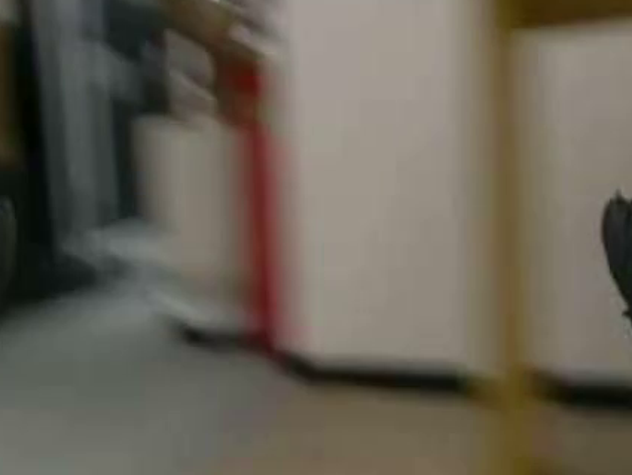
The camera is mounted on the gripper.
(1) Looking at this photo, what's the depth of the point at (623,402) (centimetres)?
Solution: 141.0 centimetres
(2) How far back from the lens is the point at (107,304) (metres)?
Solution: 2.499 metres
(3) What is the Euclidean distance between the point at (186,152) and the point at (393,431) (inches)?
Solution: 33.1 inches
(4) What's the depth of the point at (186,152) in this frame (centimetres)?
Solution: 191.0 centimetres
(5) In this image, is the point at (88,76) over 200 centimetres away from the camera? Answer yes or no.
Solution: Yes
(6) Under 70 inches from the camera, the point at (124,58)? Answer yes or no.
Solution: No
